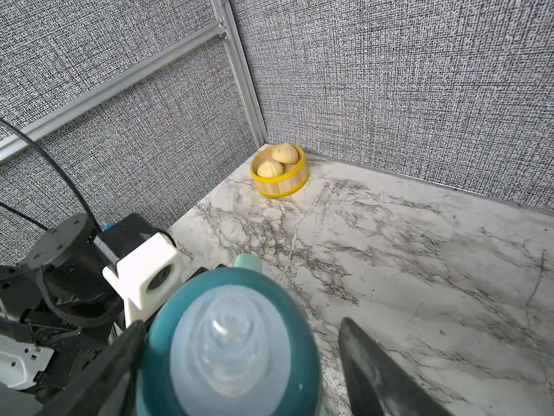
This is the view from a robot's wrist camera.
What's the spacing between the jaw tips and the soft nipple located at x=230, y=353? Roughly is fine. 2 cm.
